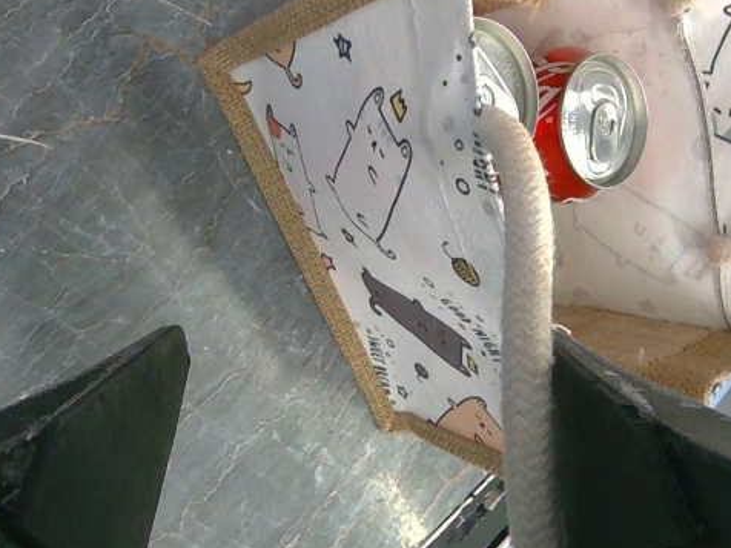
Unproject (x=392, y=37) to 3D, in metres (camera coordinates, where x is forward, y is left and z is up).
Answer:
(0.169, -0.008, 0.067)

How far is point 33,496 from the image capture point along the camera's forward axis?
0.080m

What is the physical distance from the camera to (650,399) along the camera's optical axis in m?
0.095

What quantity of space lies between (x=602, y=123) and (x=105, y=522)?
0.217 m

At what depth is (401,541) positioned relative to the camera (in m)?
0.353

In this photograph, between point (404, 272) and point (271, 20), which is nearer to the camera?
point (271, 20)

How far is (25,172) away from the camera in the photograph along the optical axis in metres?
0.234

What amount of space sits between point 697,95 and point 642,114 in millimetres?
29

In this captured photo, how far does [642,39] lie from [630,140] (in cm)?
4.7

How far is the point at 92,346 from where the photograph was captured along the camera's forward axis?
0.833ft

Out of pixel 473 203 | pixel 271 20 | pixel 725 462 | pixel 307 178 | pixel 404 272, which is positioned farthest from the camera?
pixel 307 178

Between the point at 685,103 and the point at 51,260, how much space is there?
0.910 feet

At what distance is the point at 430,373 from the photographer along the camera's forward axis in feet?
0.884

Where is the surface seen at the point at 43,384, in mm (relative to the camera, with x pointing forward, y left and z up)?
(245, 133, -45)

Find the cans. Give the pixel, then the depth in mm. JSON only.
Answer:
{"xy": [598, 118], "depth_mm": 233}

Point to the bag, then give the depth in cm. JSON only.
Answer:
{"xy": [383, 181], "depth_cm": 20.4}

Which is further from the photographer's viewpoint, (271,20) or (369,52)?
(271,20)

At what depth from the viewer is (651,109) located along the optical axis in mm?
270

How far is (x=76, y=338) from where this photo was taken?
0.250 metres
